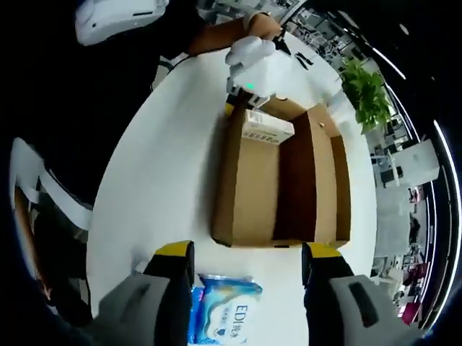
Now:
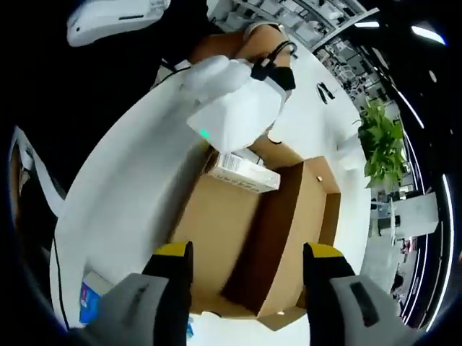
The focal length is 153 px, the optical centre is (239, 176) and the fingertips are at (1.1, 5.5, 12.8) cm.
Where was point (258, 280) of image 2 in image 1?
[303, 218]
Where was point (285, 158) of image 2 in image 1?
[292, 110]
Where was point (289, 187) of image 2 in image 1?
[302, 132]
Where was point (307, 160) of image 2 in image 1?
[309, 109]
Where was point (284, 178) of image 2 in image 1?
[295, 126]
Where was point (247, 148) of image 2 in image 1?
[260, 108]
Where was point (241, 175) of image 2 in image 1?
[266, 125]
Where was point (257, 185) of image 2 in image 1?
[278, 134]
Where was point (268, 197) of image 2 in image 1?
[287, 144]
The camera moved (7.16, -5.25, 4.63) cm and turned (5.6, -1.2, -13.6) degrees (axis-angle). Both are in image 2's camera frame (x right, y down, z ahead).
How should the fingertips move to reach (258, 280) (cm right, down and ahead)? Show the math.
In image 1: (303, 218)
Lens distortion: too large to triangulate
Estimated depth ~ 20.9 cm
Right of the camera ~ 3.0 cm
Down from the camera ~ 17.3 cm
Offset = (right, down, depth) - fingertips = (3.0, 17.3, 20.9) - (1.1, 5.5, 12.8) = (1.9, 11.8, 8.1) cm
If I closed now, would that point be between the fingertips? no
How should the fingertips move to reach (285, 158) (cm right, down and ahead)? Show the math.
In image 1: (292, 110)
Lens distortion: too large to triangulate
Estimated depth ~ 27.9 cm
Right of the camera ~ 8.7 cm
Down from the camera ~ -3.5 cm
Offset = (right, down, depth) - fingertips = (8.7, -3.5, 27.9) - (1.1, 5.5, 12.8) = (7.6, -9.0, 15.1) cm
If I closed now, would that point be between the fingertips? no
